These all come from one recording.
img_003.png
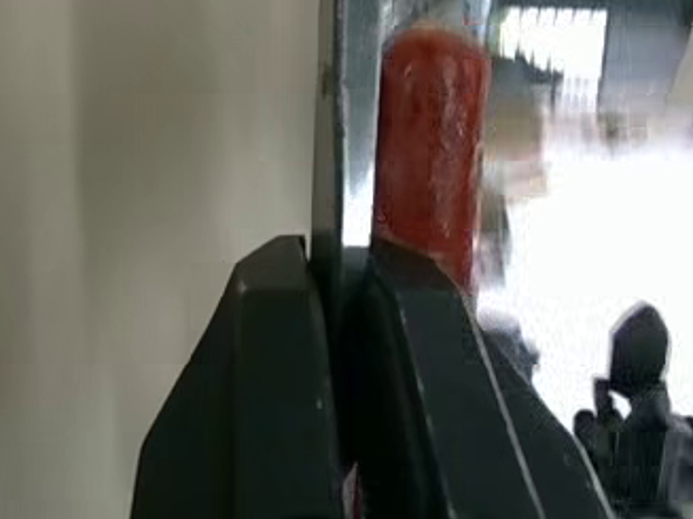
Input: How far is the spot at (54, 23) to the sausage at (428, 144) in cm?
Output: about 6.5 centimeters
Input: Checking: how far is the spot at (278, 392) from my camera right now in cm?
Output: about 6.6 centimeters
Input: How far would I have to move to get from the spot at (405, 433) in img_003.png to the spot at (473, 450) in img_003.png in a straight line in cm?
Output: about 0.5 centimeters
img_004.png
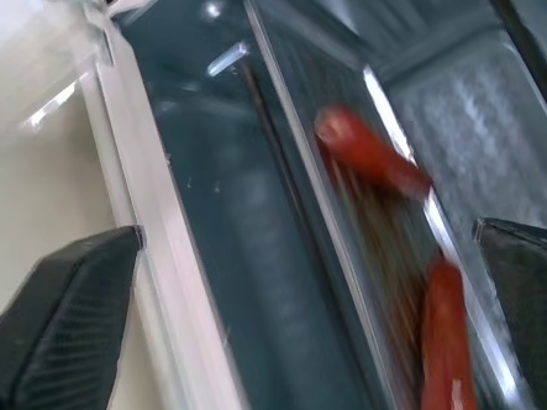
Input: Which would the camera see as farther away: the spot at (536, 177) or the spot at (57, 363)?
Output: the spot at (536, 177)
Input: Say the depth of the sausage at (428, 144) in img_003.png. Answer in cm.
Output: about 10.7 centimeters
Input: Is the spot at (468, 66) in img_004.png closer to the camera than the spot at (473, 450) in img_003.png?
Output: no
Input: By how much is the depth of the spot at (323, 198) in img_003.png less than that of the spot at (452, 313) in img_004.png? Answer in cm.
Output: 14.0 centimeters
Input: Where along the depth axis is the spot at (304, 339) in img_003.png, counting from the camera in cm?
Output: about 7.0 centimeters
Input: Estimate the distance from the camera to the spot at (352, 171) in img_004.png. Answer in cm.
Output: about 23.0 centimeters
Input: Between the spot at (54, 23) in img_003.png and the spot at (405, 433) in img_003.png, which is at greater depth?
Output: the spot at (54, 23) in img_003.png
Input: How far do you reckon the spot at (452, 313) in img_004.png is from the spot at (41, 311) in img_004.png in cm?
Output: about 19.4 centimeters
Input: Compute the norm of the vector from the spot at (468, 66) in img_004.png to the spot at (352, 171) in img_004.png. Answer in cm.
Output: about 19.5 centimeters
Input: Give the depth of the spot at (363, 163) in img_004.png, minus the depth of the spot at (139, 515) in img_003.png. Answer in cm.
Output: 16.8 centimeters
